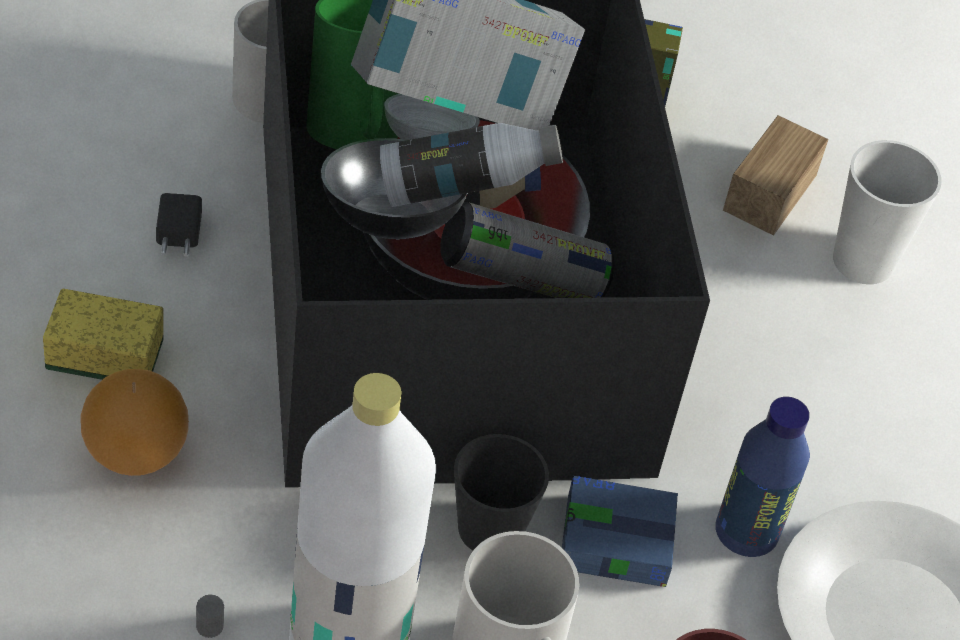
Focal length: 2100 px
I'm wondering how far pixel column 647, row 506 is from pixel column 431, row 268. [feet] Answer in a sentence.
A straight line from pixel column 431, row 268 to pixel column 647, row 506 would be 1.0 feet long.
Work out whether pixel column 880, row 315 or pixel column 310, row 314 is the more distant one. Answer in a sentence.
As for pixel column 880, row 315 and pixel column 310, row 314, the farther away is pixel column 880, row 315.
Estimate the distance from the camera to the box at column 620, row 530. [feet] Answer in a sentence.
In this image, the depth of the box at column 620, row 530 is roughly 5.3 feet.
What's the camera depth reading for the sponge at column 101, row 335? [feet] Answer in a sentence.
Measured from the camera, the sponge at column 101, row 335 is 5.5 feet away.
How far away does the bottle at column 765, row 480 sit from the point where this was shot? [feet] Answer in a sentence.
Along the camera's viewing axis, the bottle at column 765, row 480 is 5.2 feet out.
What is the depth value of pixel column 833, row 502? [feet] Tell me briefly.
The depth of pixel column 833, row 502 is 5.6 feet.
